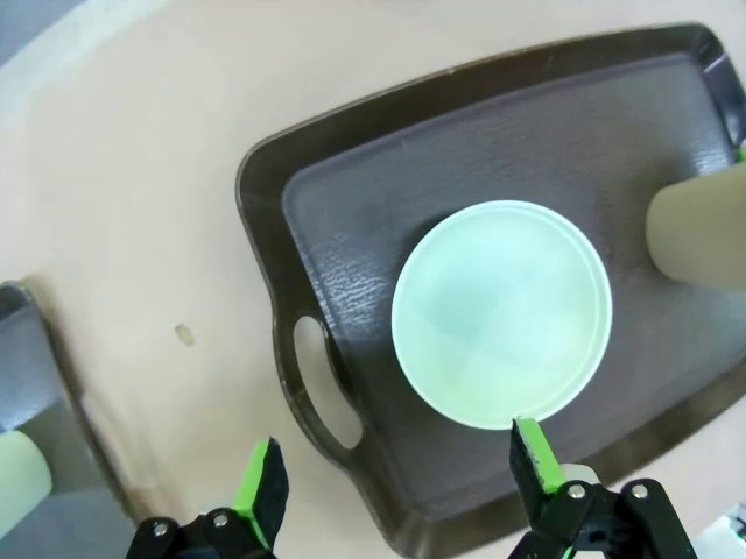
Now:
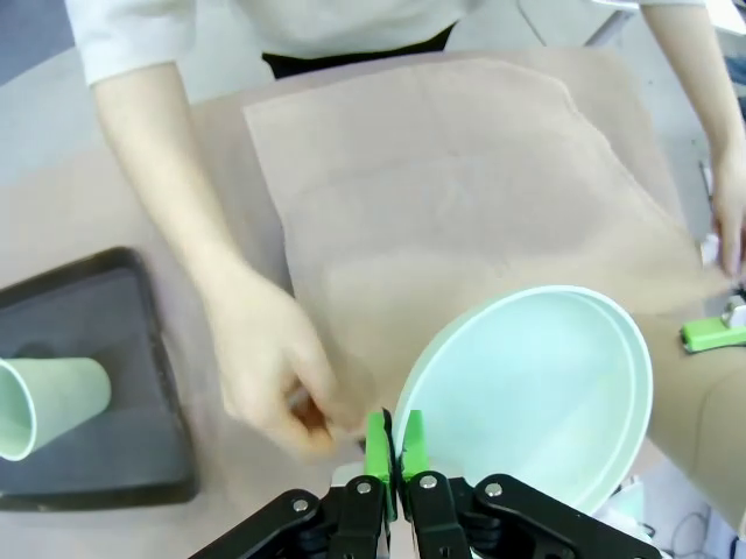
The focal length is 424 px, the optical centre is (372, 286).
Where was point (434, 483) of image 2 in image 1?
on the gripper
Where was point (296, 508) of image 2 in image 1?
on the gripper
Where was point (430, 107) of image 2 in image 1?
out of view
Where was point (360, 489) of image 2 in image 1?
on the gripper
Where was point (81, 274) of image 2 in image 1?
out of view
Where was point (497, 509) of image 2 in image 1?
on the gripper
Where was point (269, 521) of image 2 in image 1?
on the gripper
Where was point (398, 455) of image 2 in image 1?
on the gripper
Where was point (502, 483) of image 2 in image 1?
on the gripper
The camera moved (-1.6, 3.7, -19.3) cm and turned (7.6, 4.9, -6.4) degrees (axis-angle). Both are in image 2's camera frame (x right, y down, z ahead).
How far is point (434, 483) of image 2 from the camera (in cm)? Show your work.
Match in image 1: it moves with the camera, so can't triangulate
Depth by eye: about 9.9 cm
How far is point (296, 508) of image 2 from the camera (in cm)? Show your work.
Match in image 1: it moves with the camera, so can't triangulate
Depth by eye: about 9.3 cm
